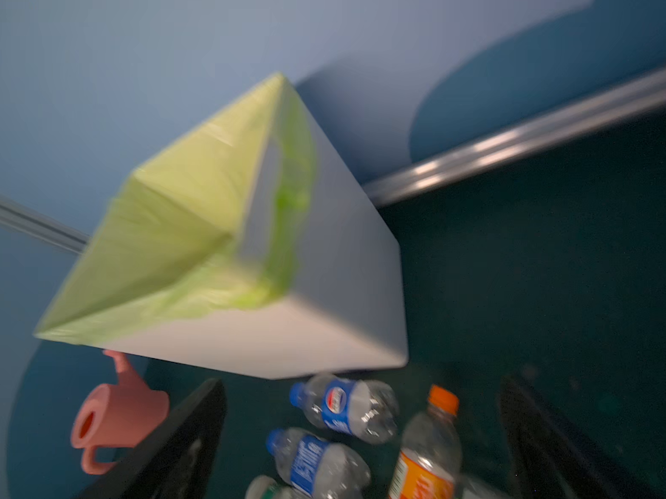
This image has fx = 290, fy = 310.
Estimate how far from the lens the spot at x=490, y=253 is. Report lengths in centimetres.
40 cm from the camera.
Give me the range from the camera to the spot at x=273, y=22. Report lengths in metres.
About 0.32 m.
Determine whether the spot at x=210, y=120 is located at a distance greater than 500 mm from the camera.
no
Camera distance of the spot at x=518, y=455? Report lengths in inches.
3 in or so.
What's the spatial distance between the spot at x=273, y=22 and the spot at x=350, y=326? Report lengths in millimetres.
approx 328 mm
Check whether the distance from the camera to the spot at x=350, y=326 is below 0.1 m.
no
